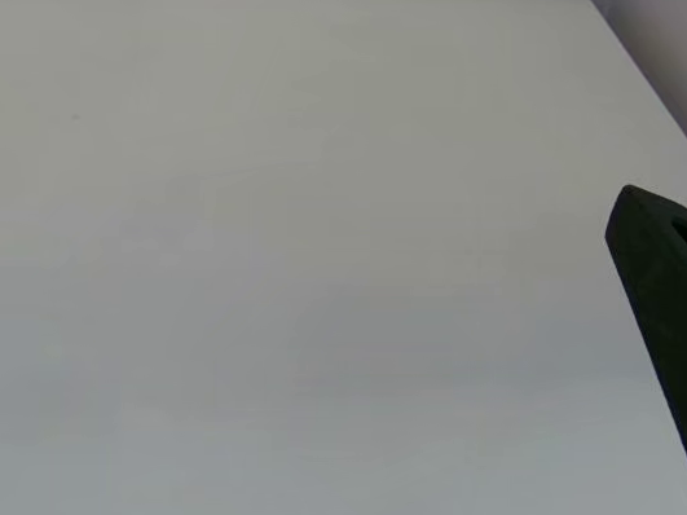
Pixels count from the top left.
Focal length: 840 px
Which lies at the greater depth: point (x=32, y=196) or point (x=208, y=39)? Point (x=208, y=39).
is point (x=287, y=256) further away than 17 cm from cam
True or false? True.
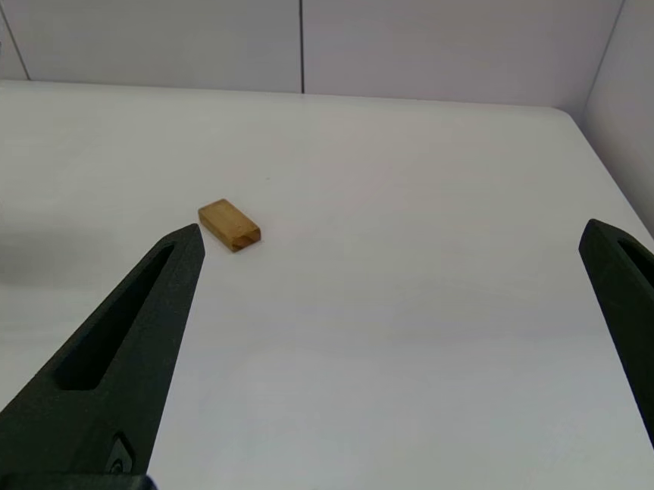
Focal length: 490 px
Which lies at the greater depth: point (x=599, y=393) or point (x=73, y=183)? Point (x=73, y=183).
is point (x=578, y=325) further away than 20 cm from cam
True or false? True.
